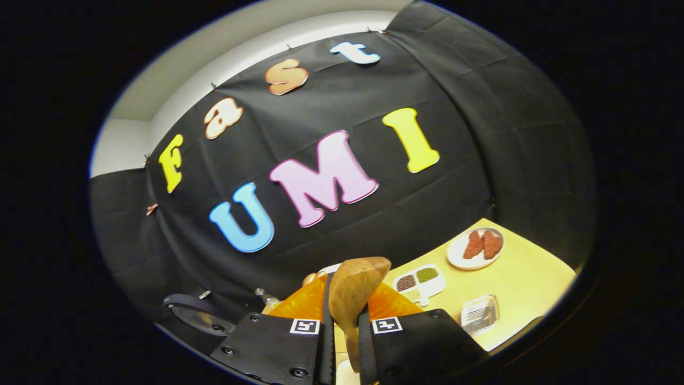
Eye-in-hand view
How far does the divided dish at (419, 282) lie from the point of view of this shot?
Answer:
0.451m
distance camera the spoon at (352, 291)
Answer:
0.078m
Does the camera see the surface at (280, 268) from a shorter distance than the surface at (382, 289)? Answer yes or no.
Answer:
no
i need the depth for the surface at (399, 314)
Answer:
0.068m
